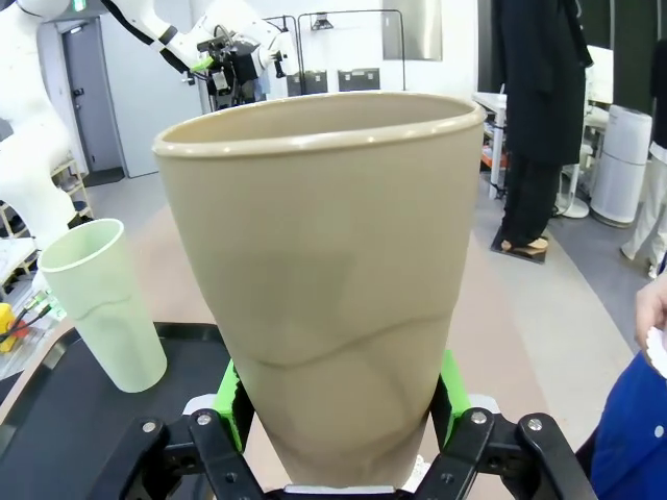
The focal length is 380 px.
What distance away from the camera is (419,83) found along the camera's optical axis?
349.4 centimetres

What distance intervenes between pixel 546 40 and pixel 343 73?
242.8 centimetres

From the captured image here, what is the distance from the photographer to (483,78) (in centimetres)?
343.6

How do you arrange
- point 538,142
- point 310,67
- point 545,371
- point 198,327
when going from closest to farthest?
point 198,327 < point 545,371 < point 538,142 < point 310,67

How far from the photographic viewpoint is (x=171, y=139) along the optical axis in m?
0.083

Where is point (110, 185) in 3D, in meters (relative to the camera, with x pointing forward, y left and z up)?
(3.710, 2.591, 0.847)

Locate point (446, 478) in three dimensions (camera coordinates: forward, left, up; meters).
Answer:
(0.075, -0.025, -0.050)

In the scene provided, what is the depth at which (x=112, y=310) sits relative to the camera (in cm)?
27.4

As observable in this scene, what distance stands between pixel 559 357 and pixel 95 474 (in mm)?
1615

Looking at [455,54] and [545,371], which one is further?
[455,54]

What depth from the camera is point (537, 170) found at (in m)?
1.768

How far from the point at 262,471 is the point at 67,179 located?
11.518 ft

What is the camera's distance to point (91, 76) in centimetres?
339.2

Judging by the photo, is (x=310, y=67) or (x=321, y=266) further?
(x=310, y=67)

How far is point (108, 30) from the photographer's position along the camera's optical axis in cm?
294.9

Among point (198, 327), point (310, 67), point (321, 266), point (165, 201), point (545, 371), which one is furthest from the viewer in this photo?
point (310, 67)

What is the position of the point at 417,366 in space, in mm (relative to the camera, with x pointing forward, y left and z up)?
(92, -20, -27)

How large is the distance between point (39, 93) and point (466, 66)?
3.849 metres

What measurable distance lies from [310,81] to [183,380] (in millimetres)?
3634

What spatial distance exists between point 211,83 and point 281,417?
1.973 ft

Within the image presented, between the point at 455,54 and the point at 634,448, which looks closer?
the point at 634,448

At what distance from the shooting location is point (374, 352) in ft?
0.270

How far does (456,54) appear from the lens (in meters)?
3.329
